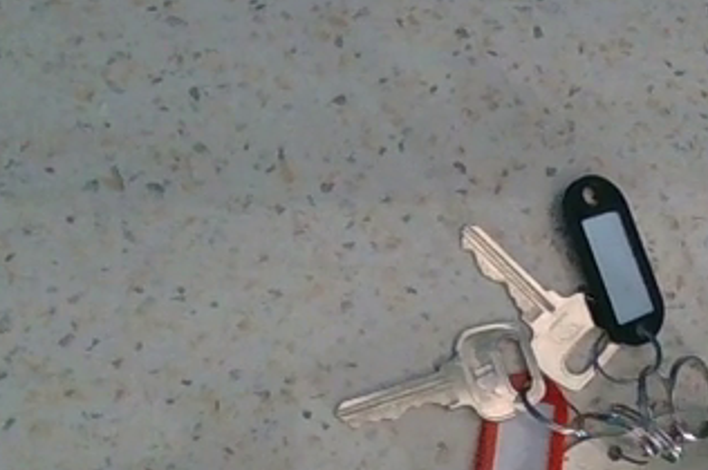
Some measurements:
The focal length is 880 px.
<question>Give the depth of the black-tagged key @ x=623, y=292 relative to the camera. Answer in a sentence.</question>
<answer>The camera is 240 mm from the black-tagged key @ x=623, y=292.</answer>
<question>From this vantage point, how far off is the bare silver key @ x=559, y=318? Tell me briefly.</question>
<answer>236 mm or so.</answer>
<question>How big is the black-tagged key @ x=623, y=292 along its longest side? Answer in a sentence.</question>
<answer>It's 48 mm long.</answer>
